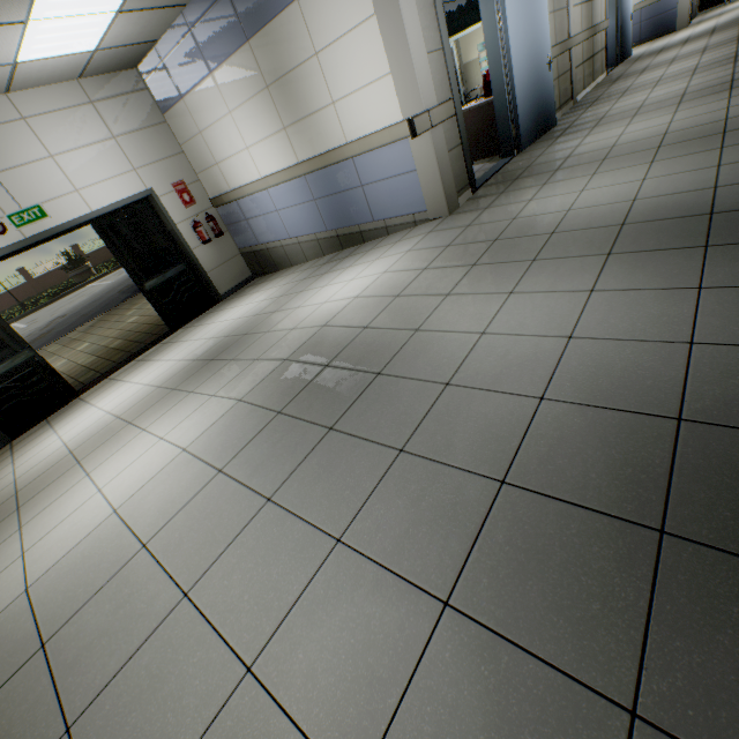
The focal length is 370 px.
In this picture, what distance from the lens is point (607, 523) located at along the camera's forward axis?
1.22 meters

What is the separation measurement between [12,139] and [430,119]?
19.1ft

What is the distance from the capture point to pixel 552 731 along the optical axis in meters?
0.90

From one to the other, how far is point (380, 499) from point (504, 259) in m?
2.36

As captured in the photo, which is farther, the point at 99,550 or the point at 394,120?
the point at 394,120

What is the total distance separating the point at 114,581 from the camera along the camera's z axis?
178 centimetres

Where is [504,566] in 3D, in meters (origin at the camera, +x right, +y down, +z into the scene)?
(0.45, 0.65, 1.23)

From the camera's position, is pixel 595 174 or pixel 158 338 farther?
pixel 158 338

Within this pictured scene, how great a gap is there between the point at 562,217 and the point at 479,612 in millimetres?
3363

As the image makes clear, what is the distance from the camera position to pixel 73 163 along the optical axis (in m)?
5.72

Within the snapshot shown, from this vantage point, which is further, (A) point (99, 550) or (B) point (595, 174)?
(B) point (595, 174)

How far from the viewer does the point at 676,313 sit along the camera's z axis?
1.87 m

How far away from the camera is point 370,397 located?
222 centimetres

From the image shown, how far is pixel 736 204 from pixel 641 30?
15.7 m

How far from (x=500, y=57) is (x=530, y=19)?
928mm

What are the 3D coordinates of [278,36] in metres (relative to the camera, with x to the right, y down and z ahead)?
(-1.10, -4.03, 4.47)

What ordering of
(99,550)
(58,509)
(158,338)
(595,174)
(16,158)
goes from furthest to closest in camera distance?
(158,338) → (16,158) → (595,174) → (58,509) → (99,550)

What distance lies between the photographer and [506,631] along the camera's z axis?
1.09 m

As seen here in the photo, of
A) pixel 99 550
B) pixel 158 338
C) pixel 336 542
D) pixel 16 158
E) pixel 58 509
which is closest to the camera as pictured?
pixel 336 542

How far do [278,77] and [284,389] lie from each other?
4536 mm

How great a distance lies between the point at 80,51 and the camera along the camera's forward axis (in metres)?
4.84

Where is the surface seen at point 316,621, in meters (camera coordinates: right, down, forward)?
(-0.18, 0.89, 1.30)

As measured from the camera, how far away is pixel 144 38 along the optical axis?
528 centimetres
